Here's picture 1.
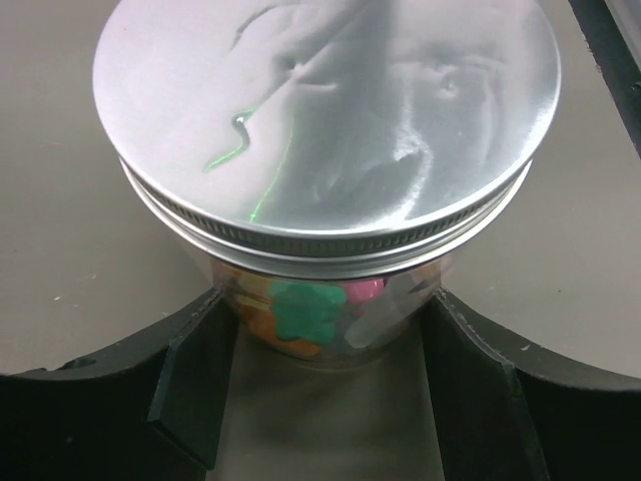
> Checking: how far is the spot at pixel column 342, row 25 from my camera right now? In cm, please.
7 cm.
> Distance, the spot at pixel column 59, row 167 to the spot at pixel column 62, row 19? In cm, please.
10 cm.
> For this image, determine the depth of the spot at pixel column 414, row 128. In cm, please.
6 cm.
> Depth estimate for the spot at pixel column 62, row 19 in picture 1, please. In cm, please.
22 cm.
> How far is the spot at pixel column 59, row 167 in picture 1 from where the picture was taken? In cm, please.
18 cm.
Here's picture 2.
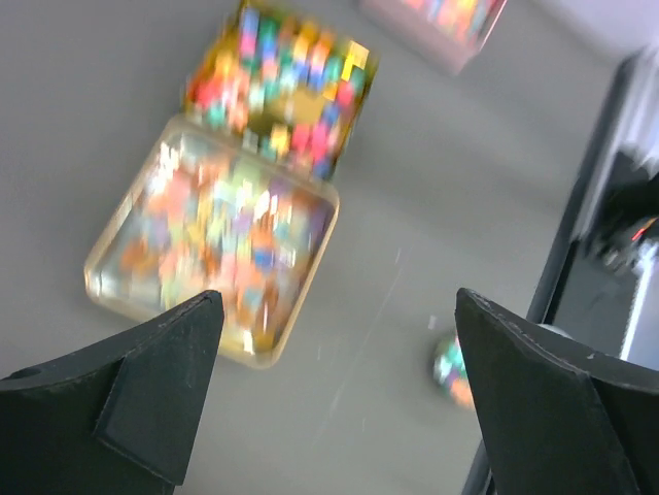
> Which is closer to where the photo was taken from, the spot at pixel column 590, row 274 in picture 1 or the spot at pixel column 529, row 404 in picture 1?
The spot at pixel column 529, row 404 in picture 1.
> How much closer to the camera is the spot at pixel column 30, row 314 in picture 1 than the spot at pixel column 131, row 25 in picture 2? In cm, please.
29 cm.
